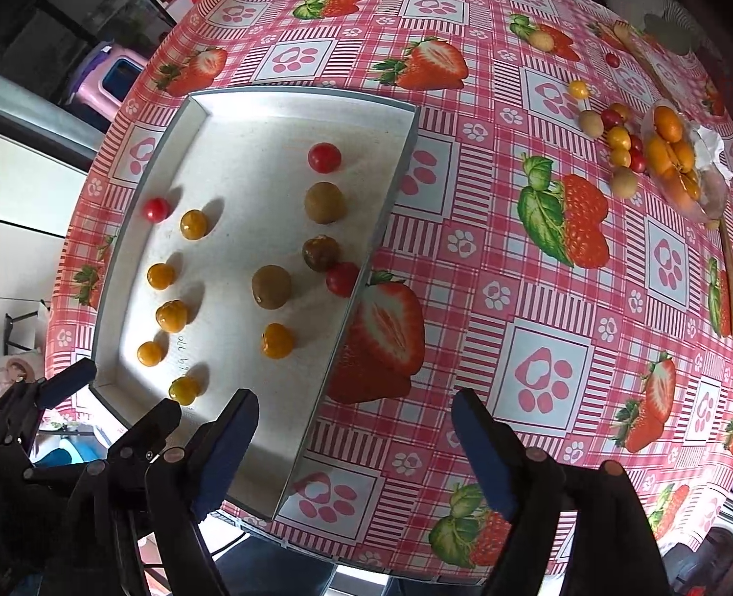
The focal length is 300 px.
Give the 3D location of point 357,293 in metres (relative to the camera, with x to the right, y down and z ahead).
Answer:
(-0.005, -0.002, 0.159)

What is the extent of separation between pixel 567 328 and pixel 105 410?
42.1 cm

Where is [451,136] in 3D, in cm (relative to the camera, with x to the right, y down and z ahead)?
(6.4, -12.0, 19.5)

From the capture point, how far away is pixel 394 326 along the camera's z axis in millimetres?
187

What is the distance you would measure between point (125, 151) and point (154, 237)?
0.11 metres

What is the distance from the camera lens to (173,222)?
21.2 cm

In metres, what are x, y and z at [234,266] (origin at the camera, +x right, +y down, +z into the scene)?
(-0.093, -0.024, 0.199)

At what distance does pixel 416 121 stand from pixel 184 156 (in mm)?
207

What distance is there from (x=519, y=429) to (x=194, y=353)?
0.24m

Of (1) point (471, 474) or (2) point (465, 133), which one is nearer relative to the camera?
(1) point (471, 474)

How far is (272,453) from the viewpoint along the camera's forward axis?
185 millimetres

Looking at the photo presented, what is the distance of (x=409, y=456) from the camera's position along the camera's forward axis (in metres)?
0.18

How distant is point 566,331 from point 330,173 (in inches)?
7.77

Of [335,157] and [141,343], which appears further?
[141,343]

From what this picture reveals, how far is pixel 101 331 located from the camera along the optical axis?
0.607 ft

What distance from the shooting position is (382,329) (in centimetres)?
18.8

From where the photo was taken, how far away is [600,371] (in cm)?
16.6

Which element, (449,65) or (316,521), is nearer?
(316,521)

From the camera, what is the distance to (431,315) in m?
0.18

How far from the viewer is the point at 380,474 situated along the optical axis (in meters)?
0.18

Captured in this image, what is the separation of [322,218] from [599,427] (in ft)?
0.82
